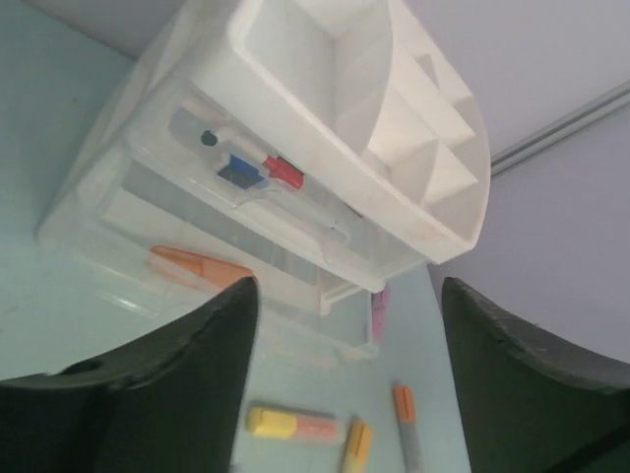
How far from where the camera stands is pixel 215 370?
0.102 metres

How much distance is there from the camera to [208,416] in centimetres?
9.7

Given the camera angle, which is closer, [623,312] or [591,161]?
[623,312]

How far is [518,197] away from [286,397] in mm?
560

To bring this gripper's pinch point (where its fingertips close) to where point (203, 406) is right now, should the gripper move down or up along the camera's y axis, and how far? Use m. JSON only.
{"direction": "down", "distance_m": 0.019}

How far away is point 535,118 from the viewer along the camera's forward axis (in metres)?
0.671

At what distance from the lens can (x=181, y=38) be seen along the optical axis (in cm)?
27.2

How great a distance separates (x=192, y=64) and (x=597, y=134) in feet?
2.320

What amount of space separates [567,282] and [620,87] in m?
0.325

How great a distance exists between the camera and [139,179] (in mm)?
317

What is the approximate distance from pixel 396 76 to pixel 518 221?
533 millimetres

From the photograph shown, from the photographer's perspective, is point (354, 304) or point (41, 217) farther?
point (354, 304)

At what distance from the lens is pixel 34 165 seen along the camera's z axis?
0.347 m

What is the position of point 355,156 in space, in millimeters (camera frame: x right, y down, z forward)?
(24, -47, 246)

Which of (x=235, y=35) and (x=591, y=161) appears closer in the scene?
(x=235, y=35)

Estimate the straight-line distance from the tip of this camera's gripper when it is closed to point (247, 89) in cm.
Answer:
12.1

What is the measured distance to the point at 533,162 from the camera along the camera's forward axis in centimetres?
73.3

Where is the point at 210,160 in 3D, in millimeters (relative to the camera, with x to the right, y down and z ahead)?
(-65, -48, 273)

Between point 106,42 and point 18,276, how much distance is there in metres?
0.264

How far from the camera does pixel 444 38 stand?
0.502 m

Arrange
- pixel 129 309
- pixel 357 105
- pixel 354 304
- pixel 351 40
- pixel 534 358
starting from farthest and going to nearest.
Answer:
1. pixel 354 304
2. pixel 129 309
3. pixel 351 40
4. pixel 357 105
5. pixel 534 358

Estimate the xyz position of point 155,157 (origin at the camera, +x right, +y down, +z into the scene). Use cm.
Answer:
(-9.1, -4.6, 25.3)

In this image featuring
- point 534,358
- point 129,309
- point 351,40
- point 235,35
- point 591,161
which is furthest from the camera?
point 591,161

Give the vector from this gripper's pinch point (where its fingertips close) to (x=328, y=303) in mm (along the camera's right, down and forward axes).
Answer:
(1, 46, 261)

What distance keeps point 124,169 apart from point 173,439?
22.8cm

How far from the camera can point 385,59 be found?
0.921ft

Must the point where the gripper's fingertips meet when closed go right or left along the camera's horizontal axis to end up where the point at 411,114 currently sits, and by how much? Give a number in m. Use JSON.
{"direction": "right", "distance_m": 0.054}
